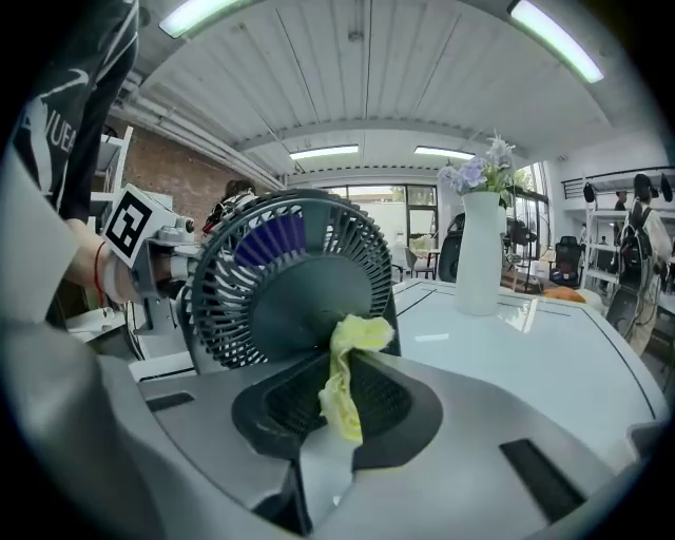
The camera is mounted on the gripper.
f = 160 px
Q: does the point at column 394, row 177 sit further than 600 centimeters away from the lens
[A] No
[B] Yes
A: A
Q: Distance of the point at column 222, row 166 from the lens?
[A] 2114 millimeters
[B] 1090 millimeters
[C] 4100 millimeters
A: A
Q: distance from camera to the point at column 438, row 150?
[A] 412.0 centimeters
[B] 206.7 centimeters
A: B
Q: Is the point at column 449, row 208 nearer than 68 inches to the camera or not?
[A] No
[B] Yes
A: A
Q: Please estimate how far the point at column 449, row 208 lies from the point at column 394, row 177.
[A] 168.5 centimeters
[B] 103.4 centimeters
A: A
